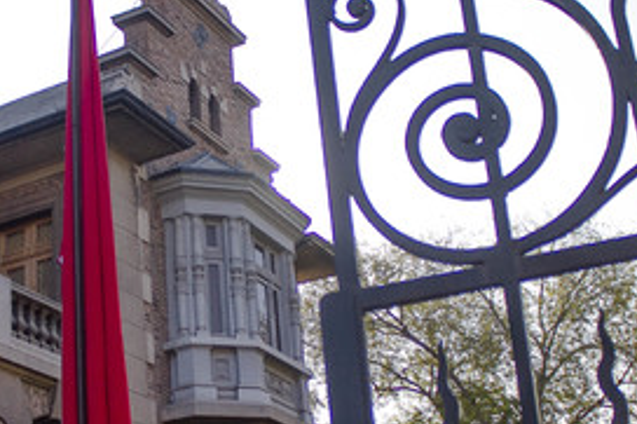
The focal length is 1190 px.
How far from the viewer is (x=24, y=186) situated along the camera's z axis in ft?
56.9

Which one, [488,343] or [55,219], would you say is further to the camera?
[488,343]

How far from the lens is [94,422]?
6.66m

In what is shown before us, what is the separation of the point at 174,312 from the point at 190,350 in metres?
0.70

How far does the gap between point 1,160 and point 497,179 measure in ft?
48.2

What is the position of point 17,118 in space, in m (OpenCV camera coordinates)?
(-4.78, -1.50, 18.69)

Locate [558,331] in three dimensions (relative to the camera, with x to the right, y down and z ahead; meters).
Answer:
(5.16, 2.61, 26.55)

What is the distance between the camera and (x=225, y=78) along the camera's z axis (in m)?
22.3

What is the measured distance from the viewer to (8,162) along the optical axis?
17.2 m

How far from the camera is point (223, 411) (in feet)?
55.2

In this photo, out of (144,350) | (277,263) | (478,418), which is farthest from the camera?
(478,418)

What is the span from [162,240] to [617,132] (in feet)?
49.5

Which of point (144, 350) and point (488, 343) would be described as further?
point (488, 343)

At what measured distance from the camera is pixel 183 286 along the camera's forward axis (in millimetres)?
17680

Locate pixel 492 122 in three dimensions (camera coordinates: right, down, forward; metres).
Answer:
(0.49, -0.25, 3.48)

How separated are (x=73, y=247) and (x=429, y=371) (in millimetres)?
21359

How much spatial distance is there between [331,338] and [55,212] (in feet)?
46.3

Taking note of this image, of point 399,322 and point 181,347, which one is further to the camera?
point 399,322

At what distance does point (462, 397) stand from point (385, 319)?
3343 millimetres

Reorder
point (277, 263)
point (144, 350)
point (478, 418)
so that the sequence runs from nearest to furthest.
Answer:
1. point (144, 350)
2. point (277, 263)
3. point (478, 418)

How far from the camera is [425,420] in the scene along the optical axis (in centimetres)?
2699

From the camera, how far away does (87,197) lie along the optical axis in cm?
661

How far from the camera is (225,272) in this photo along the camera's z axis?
1811 cm
